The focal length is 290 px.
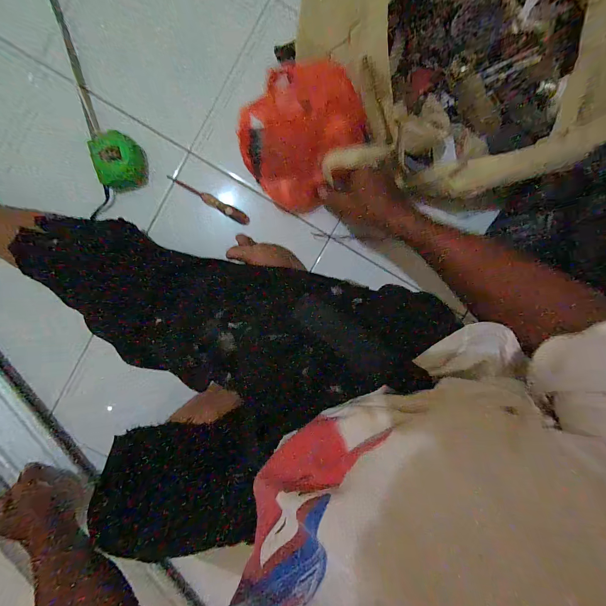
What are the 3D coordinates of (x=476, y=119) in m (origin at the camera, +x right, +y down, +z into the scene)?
(0.291, -0.308, 0.481)

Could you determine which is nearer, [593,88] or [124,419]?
[593,88]

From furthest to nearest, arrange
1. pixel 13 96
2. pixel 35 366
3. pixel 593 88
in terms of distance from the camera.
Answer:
1. pixel 35 366
2. pixel 13 96
3. pixel 593 88

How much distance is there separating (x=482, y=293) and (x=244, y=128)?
0.458 m

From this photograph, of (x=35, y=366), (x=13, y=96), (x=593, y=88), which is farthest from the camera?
(x=35, y=366)

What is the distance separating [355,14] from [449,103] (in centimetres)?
20.3

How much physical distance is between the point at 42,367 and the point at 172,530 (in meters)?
0.438

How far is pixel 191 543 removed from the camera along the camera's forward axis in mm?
440

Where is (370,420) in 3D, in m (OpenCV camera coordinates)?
(0.058, 0.100, 0.245)

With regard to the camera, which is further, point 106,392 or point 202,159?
point 106,392

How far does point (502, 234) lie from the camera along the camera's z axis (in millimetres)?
430

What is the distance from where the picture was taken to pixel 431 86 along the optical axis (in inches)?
18.19

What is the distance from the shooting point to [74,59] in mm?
508

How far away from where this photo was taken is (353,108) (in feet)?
1.429

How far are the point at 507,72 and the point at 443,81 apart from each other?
102 mm

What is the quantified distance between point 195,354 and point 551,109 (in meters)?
0.689

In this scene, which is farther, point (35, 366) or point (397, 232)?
point (35, 366)

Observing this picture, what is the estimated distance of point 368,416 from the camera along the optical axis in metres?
0.249

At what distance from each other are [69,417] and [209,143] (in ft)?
1.924

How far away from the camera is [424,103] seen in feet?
1.527

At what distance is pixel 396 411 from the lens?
0.793ft

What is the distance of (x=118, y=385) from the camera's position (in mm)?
644

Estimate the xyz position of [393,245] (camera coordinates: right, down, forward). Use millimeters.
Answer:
(163, -105, 521)
